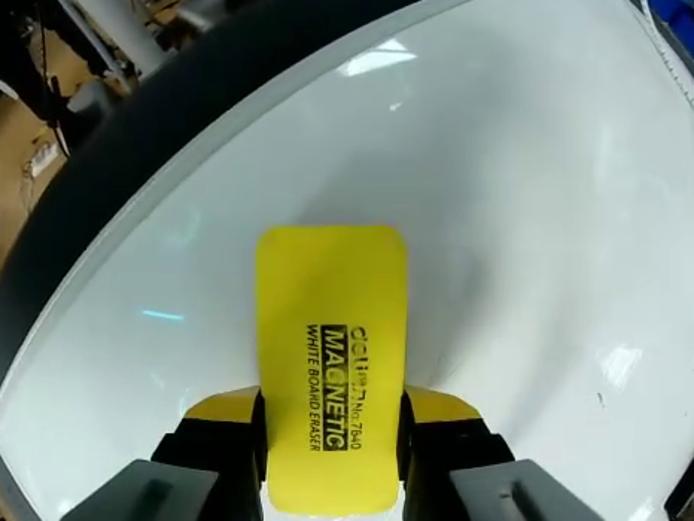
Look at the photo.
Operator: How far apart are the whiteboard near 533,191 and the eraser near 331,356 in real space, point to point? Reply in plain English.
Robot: As the crow flies, the whiteboard near 533,191 to the eraser near 331,356 is 12.0 centimeters.
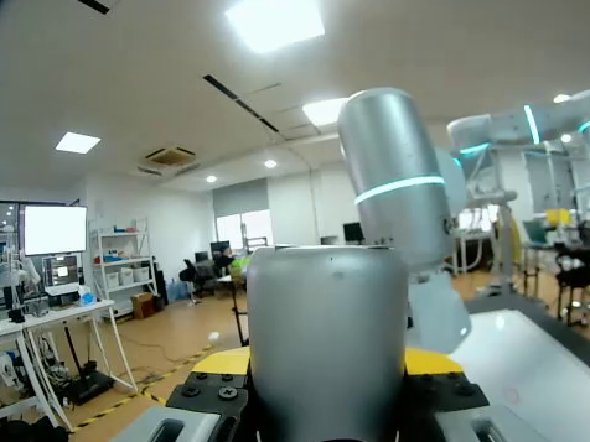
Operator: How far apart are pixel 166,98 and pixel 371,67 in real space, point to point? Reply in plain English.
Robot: As the crow flies, pixel 166,98 to pixel 371,67 is 212.4 centimeters.
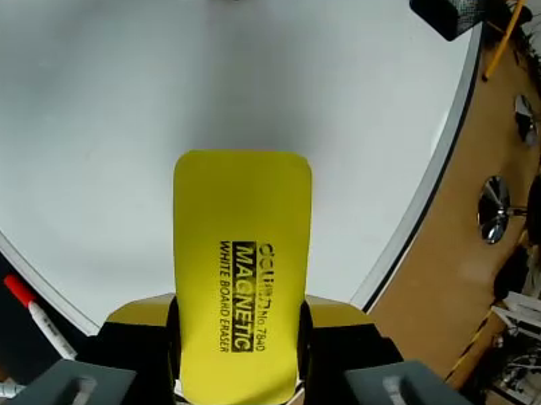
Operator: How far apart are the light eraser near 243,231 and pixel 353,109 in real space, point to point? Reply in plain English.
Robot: As the crow flies, the light eraser near 243,231 to pixel 353,109 is 18.9 centimeters.
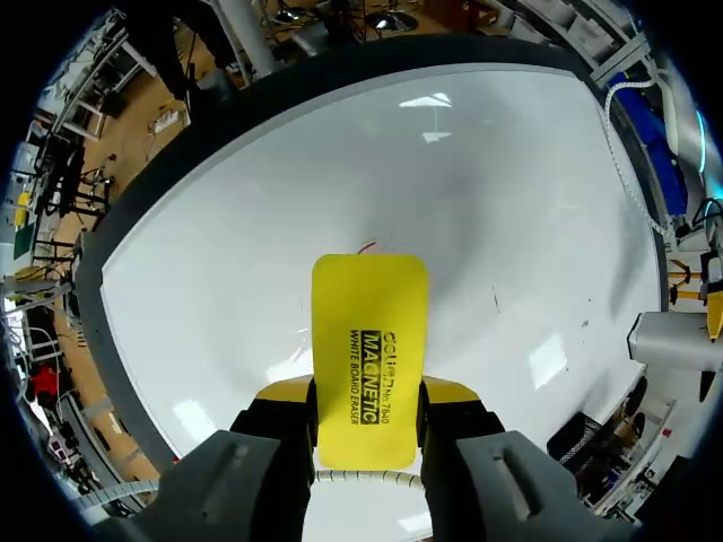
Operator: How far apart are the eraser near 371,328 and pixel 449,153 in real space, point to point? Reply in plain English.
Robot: As the crow flies, the eraser near 371,328 to pixel 449,153 is 17.1 centimeters.
